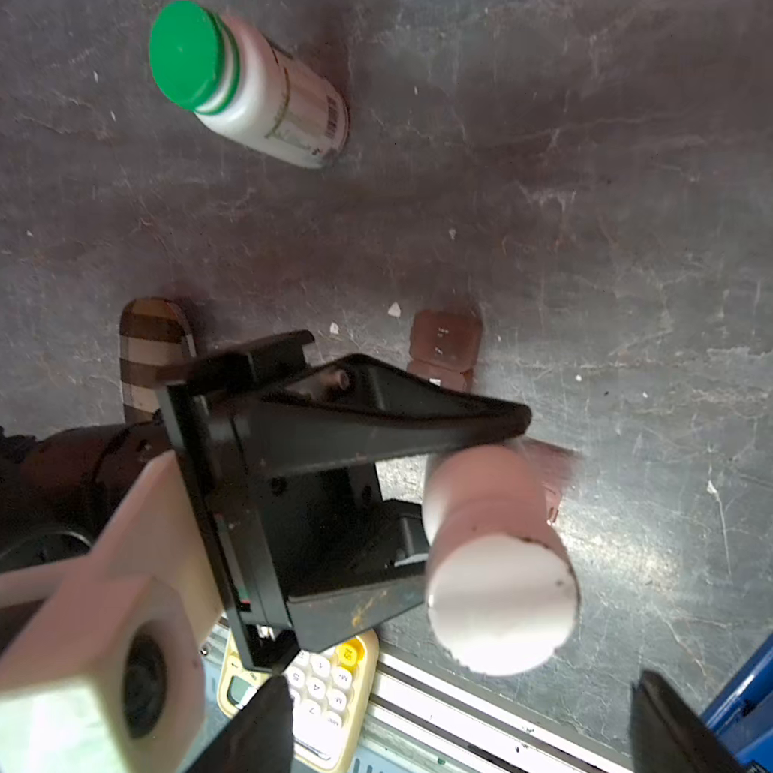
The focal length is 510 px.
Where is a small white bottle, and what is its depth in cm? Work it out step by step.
Location: (226, 74)
Endpoints: (214, 130), (275, 46)
Span in the image = sqrt((275 - 214)^2 + (130 - 46)^2) = 104 px
Actual span: about 4.9 cm
Depth = focal length * actual span / span in the image = 510 * 4.9 / 104 = 24.0 cm
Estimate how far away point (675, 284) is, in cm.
27.6
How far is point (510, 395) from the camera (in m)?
0.32
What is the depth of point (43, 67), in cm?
39.4
